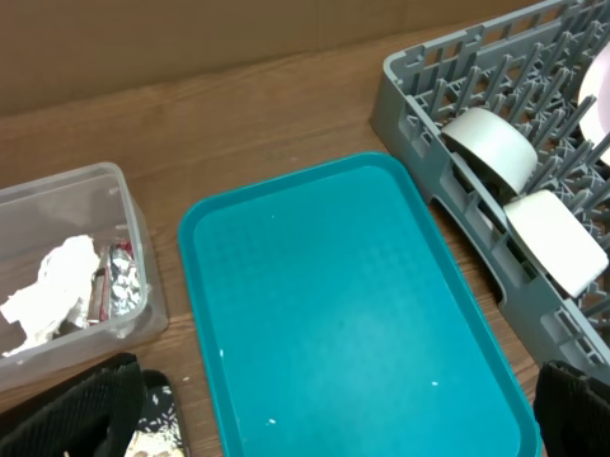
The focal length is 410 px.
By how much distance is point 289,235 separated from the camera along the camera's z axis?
521mm

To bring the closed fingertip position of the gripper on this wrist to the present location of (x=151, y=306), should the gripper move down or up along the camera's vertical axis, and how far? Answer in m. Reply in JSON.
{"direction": "down", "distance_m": 0.042}

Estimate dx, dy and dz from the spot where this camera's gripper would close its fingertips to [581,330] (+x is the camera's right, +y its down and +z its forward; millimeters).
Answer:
(245, 59, 259)

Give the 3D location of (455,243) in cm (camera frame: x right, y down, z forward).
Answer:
(19.1, 1.8, 50.7)

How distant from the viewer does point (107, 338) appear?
42.0 cm

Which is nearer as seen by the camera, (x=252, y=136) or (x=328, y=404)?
(x=328, y=404)

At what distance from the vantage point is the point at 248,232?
525 millimetres

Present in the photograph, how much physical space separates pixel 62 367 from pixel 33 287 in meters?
0.10

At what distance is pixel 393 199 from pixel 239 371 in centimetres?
28.0

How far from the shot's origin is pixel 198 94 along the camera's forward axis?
64.1 cm

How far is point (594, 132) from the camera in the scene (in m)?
0.52

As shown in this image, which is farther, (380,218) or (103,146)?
(103,146)

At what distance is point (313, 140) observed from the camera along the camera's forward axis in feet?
1.94

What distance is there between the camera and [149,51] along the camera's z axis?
2.012 feet

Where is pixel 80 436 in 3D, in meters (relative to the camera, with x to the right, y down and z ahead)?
(-0.040, 0.038, 0.078)

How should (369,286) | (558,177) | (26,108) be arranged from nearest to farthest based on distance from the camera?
(369,286)
(558,177)
(26,108)

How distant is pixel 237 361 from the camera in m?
0.46

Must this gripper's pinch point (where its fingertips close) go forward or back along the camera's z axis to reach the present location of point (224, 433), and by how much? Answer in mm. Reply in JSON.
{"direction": "forward", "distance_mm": 320}

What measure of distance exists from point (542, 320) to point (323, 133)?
1.216 feet

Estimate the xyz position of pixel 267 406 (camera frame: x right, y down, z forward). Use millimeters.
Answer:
(-38, 186, 433)

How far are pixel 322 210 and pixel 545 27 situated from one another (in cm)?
43.9

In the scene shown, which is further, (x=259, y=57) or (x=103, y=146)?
(x=259, y=57)

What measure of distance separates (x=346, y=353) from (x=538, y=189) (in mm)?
329

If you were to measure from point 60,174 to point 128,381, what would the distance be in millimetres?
437

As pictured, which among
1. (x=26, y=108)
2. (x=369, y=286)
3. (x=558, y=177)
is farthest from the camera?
(x=26, y=108)

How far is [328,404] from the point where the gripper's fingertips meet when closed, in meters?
0.37

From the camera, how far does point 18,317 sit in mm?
465
